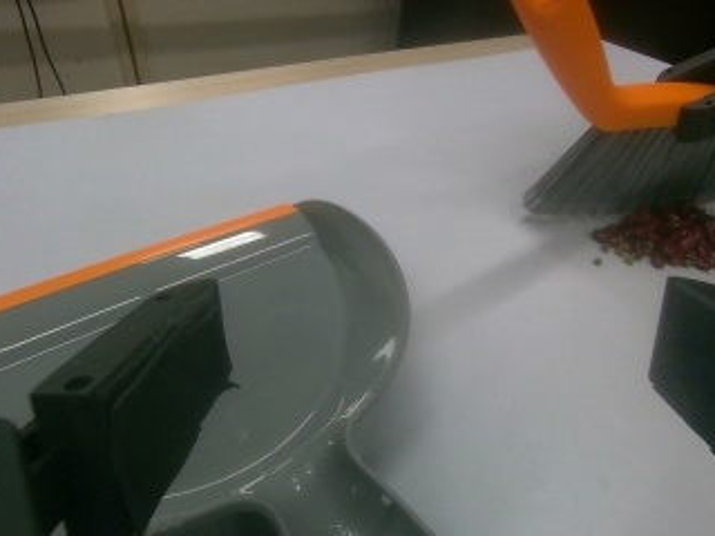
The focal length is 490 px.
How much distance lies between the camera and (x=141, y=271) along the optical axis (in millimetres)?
222

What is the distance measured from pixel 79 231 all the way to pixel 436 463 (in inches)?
8.02

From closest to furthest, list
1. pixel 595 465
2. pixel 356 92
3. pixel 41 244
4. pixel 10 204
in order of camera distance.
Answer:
pixel 595 465 → pixel 41 244 → pixel 10 204 → pixel 356 92

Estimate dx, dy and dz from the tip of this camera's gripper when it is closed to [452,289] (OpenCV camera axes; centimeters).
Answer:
(2.8, 0.3, 11.9)

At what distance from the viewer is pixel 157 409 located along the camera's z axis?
0.067 meters

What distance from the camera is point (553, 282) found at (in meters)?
0.239

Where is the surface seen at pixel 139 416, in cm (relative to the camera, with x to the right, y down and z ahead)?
(-2.7, 1.9, 6.3)

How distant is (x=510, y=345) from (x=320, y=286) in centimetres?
8.9

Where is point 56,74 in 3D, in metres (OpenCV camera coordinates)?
(-0.721, -0.467, 1.216)

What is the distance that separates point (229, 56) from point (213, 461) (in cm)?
150.6

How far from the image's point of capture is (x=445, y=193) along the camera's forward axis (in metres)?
0.299

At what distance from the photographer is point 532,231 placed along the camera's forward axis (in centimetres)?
27.2

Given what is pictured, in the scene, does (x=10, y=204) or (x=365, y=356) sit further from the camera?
(x=10, y=204)

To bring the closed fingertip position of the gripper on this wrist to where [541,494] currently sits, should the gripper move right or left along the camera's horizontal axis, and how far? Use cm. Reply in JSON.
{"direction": "right", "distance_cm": 4.4}

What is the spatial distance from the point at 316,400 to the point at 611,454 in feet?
0.358

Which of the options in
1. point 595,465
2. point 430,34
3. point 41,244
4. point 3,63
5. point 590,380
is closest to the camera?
point 595,465

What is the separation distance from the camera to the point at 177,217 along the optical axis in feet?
0.859

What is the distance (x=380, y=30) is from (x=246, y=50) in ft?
1.598

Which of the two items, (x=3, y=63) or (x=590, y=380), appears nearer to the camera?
(x=590, y=380)

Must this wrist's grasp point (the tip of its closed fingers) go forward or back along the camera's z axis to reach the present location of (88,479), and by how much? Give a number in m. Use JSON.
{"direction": "back", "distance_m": 0.054}

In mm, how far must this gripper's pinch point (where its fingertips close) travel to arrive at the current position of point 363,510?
57

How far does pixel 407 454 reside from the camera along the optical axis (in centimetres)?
16.6

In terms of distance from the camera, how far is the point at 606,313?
0.736ft

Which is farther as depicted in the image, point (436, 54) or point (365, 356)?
point (436, 54)

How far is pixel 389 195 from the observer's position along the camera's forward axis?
0.958ft

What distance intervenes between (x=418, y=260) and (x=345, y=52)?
1.587m

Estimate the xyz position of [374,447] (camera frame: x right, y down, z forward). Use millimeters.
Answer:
(6, 62, 167)
